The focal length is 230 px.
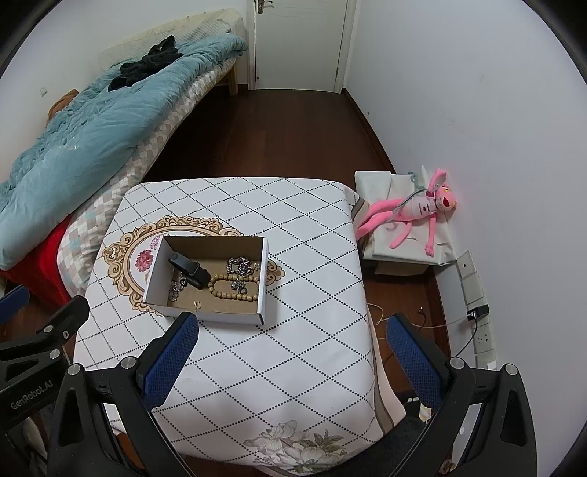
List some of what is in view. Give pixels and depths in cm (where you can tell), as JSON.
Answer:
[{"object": "diamond-pattern cloth", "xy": [301, 330], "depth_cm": 33.6}, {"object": "blue quilt", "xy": [91, 128]}, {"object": "open white cardboard box", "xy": [156, 271], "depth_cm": 30.6}, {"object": "pink plush toy", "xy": [414, 212], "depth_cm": 73.5}, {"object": "black band", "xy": [189, 271]}, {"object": "small gold earring", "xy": [197, 304]}]

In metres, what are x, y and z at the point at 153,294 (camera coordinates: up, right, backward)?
(-0.068, -0.211, -0.294)

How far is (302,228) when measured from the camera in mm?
435

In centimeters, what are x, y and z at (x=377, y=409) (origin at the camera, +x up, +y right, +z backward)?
(-27.0, 14.4, -29.2)

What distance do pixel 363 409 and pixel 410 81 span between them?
1265 millimetres

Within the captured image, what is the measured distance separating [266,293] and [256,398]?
0.170m

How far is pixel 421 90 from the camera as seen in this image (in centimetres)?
70.3

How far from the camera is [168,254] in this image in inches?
13.78

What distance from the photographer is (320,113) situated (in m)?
1.581

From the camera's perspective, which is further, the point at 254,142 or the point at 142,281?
the point at 254,142

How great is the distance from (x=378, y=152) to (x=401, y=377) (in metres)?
1.269

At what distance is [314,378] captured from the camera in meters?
0.298

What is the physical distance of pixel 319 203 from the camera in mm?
469

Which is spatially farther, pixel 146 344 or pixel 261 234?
pixel 261 234

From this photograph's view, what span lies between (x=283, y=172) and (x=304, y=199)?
0.773 metres

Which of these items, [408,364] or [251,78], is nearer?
[408,364]

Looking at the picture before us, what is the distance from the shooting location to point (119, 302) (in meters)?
0.330

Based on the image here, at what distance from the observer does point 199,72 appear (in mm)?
899
